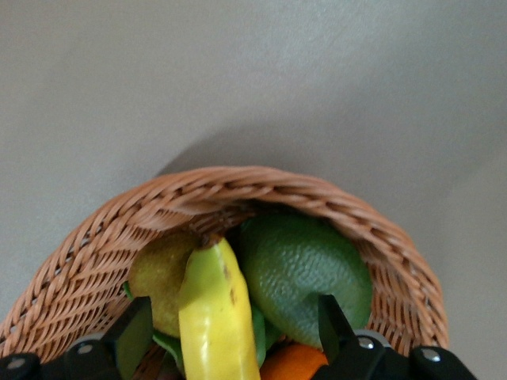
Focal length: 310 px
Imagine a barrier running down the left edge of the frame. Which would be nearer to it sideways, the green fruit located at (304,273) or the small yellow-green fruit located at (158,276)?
the small yellow-green fruit

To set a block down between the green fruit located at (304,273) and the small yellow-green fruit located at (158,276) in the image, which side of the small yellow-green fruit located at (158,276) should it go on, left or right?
right

